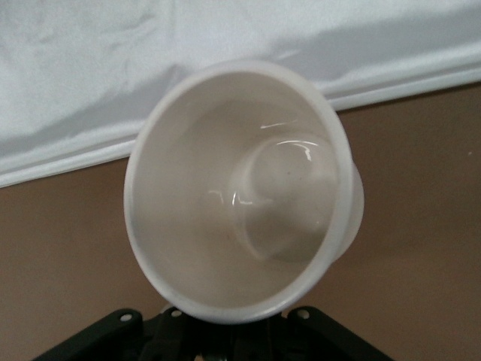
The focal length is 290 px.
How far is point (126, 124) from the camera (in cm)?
26.9
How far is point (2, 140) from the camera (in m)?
0.32
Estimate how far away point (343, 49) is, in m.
0.20
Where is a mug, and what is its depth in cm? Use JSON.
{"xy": [240, 189], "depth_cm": 19.1}
